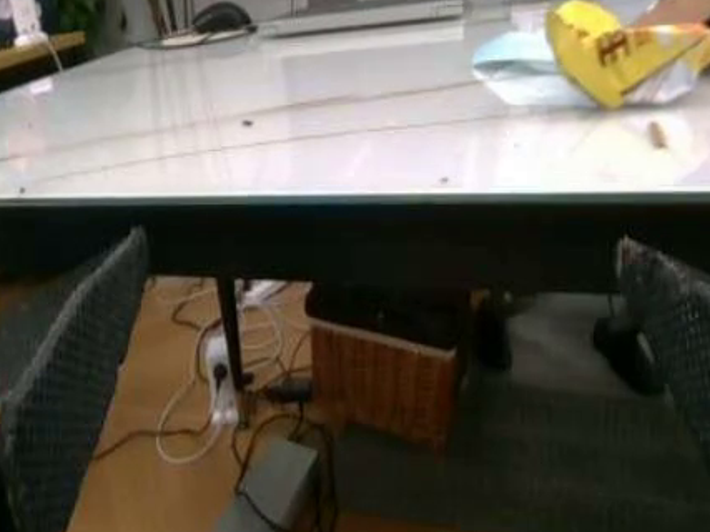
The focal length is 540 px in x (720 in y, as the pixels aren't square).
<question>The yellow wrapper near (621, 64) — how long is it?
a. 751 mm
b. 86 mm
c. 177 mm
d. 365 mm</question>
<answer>b</answer>
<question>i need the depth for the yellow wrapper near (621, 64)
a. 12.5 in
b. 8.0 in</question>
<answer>a</answer>
